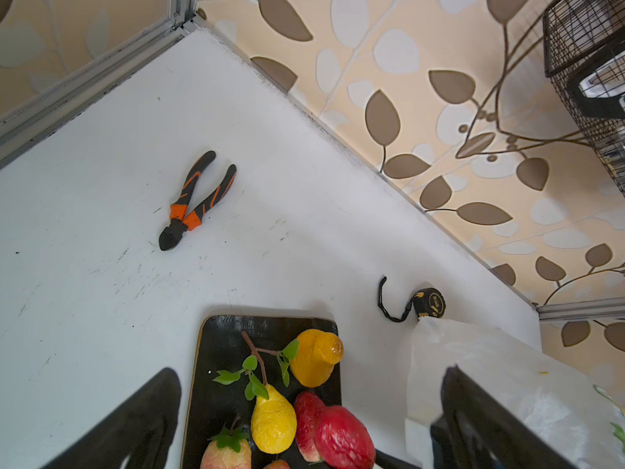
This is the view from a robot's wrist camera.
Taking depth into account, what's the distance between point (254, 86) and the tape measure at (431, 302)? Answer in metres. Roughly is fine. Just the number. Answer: 0.53
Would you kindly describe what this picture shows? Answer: A white surface beside a leaf-patterned wall holds a tray of fruit that looks artificial, a hand tool, a small dark round object with a black cord-like strip and a crumpled white bag, with dark gripper fingers at the bottom edge and a wire basket at the upper right.
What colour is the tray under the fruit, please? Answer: The tray is black.
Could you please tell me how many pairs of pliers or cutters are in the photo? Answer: Just one pair
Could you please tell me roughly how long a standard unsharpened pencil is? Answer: A standard unsharpened pencil is about 19 centimetres long.
